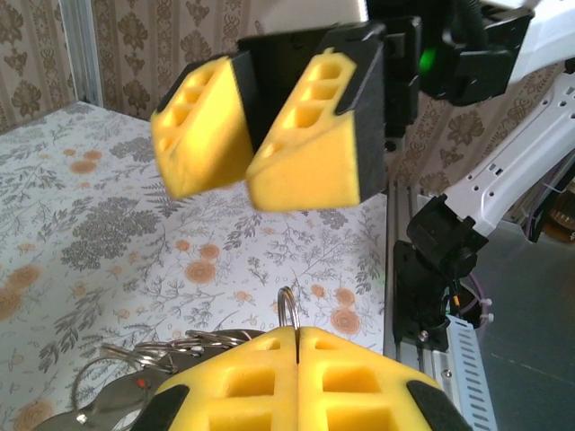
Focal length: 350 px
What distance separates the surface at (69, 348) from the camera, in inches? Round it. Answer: Roughly 14 in.
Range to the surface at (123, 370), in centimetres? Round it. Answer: Roughly 35 cm.
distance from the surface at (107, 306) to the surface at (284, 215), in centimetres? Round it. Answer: Roughly 31 cm.
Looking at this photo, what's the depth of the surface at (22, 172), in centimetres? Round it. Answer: Roughly 55 cm.
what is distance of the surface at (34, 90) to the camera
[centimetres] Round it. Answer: Roughly 70 cm.
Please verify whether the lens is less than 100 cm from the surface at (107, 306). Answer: Yes.
